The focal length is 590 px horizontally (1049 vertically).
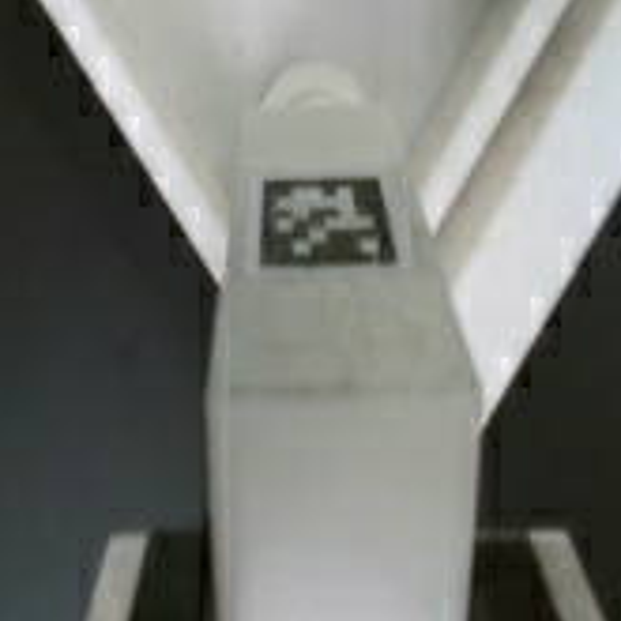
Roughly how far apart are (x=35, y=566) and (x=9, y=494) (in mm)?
14

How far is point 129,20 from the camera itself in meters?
0.156

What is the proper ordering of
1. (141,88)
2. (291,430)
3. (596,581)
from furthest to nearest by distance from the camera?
(596,581) → (141,88) → (291,430)

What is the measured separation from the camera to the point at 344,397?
6.4cm

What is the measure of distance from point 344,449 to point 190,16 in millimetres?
111

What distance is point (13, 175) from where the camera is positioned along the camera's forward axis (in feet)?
0.528

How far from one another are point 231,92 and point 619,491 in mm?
136

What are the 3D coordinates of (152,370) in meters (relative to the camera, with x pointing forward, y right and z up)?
(0.172, -0.046, -0.010)

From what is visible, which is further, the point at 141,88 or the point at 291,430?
the point at 141,88

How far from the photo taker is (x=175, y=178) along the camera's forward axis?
134 mm

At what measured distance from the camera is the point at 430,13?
0.530 ft

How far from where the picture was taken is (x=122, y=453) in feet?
0.573

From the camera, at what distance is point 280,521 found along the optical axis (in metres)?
0.067

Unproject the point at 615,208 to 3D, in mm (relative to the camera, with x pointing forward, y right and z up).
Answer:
(175, 89, 17)

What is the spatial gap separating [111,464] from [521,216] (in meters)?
0.120

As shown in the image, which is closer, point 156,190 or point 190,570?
point 190,570

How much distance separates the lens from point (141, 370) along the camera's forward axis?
0.172 m

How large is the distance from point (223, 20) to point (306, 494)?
10.9 cm

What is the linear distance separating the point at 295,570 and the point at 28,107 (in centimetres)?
12.7

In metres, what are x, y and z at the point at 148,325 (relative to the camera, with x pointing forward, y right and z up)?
(0.170, -0.047, -0.002)

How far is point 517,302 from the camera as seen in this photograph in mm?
146

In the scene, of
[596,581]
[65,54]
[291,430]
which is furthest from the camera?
[596,581]
